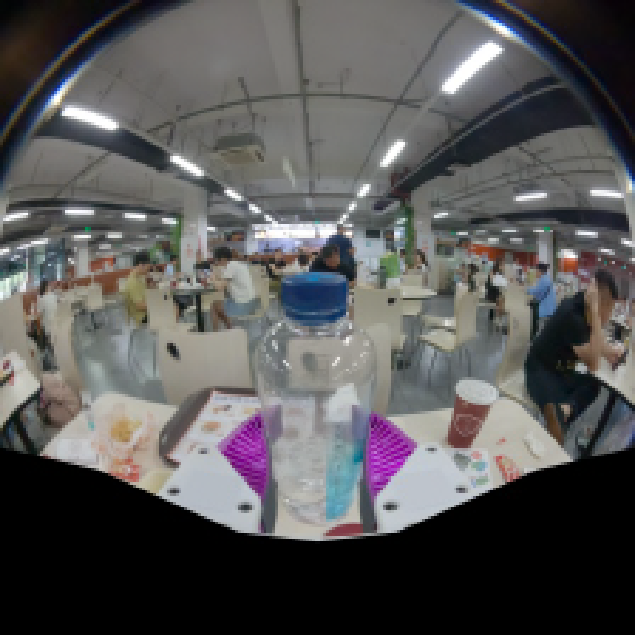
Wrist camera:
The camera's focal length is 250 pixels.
depth to pixel x=211, y=131 (meters) = 3.26
viewer distance to pixel x=168, y=177 (meters) = 4.54
pixel x=344, y=520 depth value (meters) = 0.26
estimated depth of pixel x=477, y=188 (meters) = 4.86
pixel x=406, y=216 / pixel x=344, y=520 distance (meters) = 7.34
